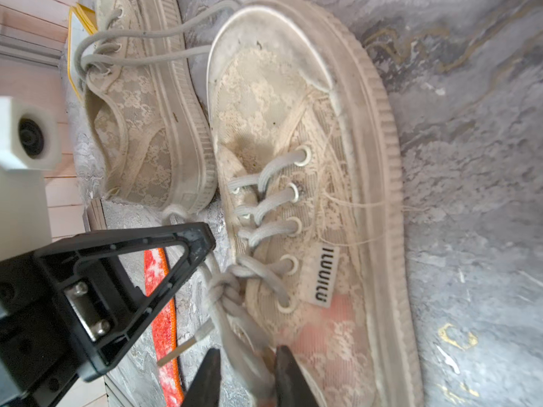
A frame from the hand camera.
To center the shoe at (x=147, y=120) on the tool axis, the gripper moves 8.2 centimetres to the left and 6.2 centimetres up.
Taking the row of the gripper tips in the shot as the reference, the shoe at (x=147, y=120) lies above it.
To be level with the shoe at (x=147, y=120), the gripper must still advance 14.6 centimetres.
